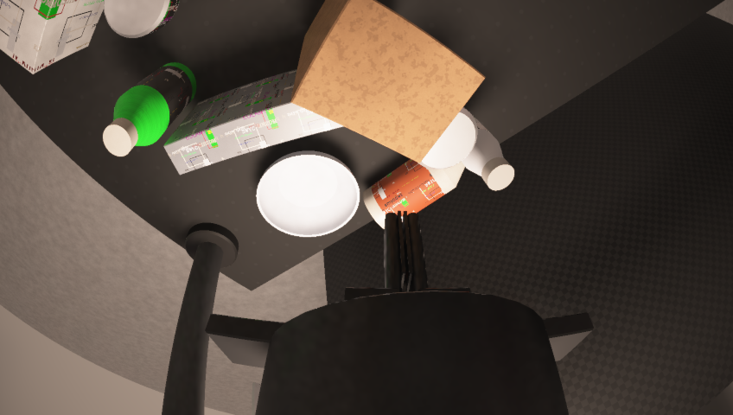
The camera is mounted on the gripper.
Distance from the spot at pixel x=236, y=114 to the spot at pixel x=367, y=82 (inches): 6.2 inches
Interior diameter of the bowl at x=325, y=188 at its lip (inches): 5.0 inches
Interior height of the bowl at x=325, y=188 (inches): 1.3 inches
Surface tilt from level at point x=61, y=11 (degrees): 90 degrees
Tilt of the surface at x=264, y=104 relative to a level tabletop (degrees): 90 degrees
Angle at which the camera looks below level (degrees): 49 degrees
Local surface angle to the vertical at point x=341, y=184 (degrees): 55 degrees
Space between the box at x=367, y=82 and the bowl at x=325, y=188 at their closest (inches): 4.3 inches
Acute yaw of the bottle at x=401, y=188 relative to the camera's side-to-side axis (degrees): 37 degrees
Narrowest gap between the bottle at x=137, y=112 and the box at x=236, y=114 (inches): 0.3 inches
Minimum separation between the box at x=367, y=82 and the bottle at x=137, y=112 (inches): 5.3 inches
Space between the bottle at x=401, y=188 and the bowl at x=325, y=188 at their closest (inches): 0.2 inches
